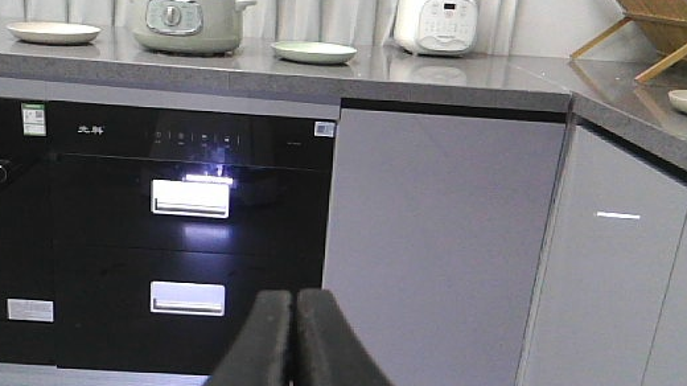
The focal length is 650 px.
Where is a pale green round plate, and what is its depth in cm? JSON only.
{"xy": [315, 53], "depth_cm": 141.3}
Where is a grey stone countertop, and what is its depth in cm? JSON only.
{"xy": [428, 77], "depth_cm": 138.3}
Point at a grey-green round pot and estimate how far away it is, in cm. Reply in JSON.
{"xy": [186, 20], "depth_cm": 136.5}
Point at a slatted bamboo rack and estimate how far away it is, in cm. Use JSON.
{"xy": [653, 4], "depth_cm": 158.5}
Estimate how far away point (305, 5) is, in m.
1.862
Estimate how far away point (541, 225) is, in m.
1.393
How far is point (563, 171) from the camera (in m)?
1.338
